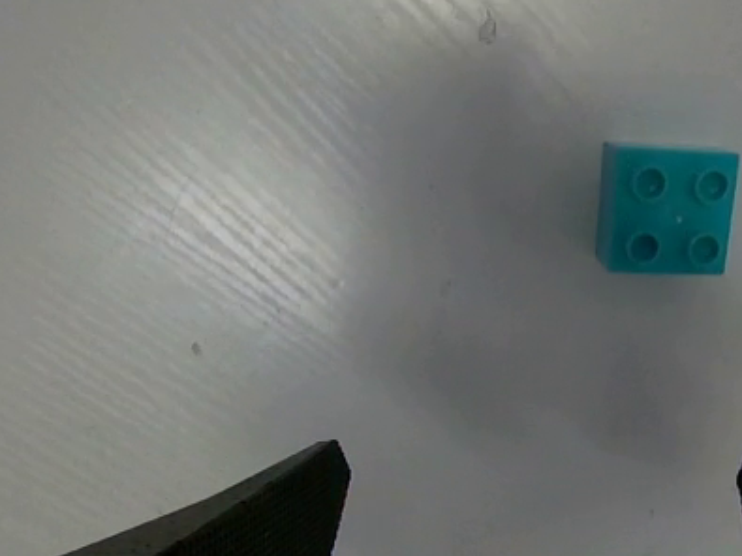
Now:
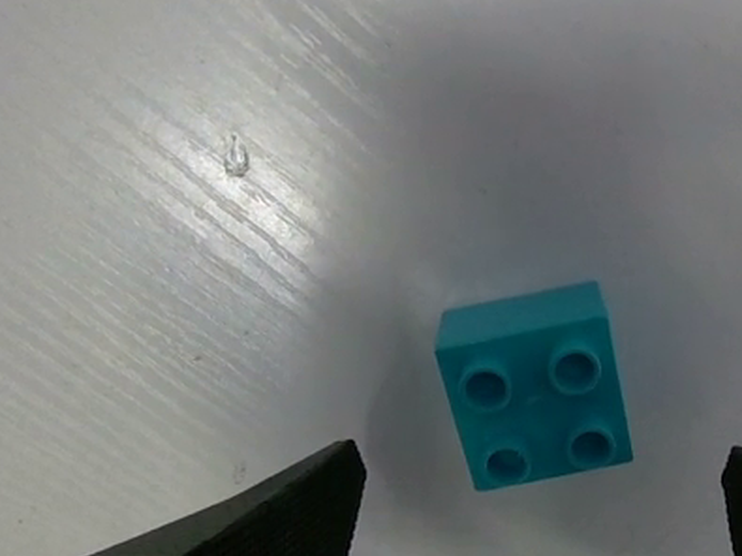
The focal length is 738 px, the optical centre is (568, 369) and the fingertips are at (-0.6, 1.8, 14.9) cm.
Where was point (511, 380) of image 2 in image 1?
[669, 182]
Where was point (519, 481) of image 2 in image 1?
[646, 267]
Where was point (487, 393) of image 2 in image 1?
[650, 187]
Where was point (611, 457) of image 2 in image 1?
[714, 263]
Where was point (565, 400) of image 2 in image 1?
[699, 206]
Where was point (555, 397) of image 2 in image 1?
[693, 202]
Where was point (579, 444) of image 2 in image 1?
[698, 244]
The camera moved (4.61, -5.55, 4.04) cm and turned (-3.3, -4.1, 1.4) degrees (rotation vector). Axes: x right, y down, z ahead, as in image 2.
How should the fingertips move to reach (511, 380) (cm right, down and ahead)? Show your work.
In image 1: (669, 182)
Lens distortion: small
Corrected for the turn = (669, 182) rotated by (3.3, 4.1, -1.4) degrees = (720, 130)
Disparity in y = 130 - 380 = -250 px
Pixels from centre = 130 - 369 = -239 px
Depth = (focal length × move down - pixels from centre × move ahead) / disparity = (738 × (-5.55) - (-239) × 4.04) / (-250) = (-4095.9 - (-965.56)) / (-250) = -3130.34 / (-250) = 12.5 cm
Right of the camera = (x - centre x) × depth / focal length = (511 - 568) × 12.5 / 738 = -1.0 cm
Down from the camera = (y - centre y) × depth / focal length = (380 - 369) × 12.5 / 738 = 0.2 cm
From the fingertips = (right, down, depth) - fingertips = (-1.0, 0.2, 12.5) - (-0.6, 1.8, 14.9) = (-0.4, -1.6, -2.4) cm
Between the fingers? no
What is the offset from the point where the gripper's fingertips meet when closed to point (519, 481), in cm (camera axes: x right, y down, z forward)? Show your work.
In image 1: (646, 267)
Lens distortion: small
Corrected for the turn = (646, 267) rotated by (3.3, 4.1, -1.4) degrees = (698, 219)
Disparity in y = 219 - 481 = -262 px
Pixels from centre = 219 - 369 = -150 px
Depth = (focal length × move down - pixels from centre × move ahead) / disparity = (738 × (-5.55) - (-150) × 4.04) / (-262) = (-4095.9 - (-606)) / (-262) = -3489.9 / (-262) = 13.3 cm
Right of the camera = (x - centre x) × depth / focal length = (519 - 568) × 13.3 / 738 = -0.9 cm
Down from the camera = (y - centre y) × depth / focal length = (481 - 369) × 13.3 / 738 = 2.0 cm
From the fingertips = (right, down, depth) - fingertips = (-0.9, 2.0, 13.3) - (-0.6, 1.8, 14.9) = (-0.3, 0.2, -1.6) cm
Between the fingers? maybe
